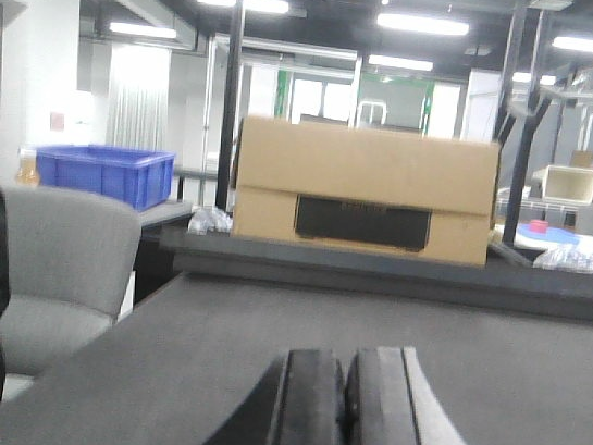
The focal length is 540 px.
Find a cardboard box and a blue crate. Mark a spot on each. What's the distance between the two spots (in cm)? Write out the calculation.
Cardboard box: at (332, 186), depth ~ 89.6 cm
Blue crate: at (134, 177), depth ~ 138.9 cm
Gap across the image ~ 51.5 cm
Depth gap = 138.9 - 89.6 = 49.3 cm
Total distance = sqrt(gap across the image**2 + depth gap**2) = sqrt(51.5**2 + 49.3**2) = 71.3 cm
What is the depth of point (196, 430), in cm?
45.6
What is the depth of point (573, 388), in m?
0.63
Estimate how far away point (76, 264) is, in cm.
114.1
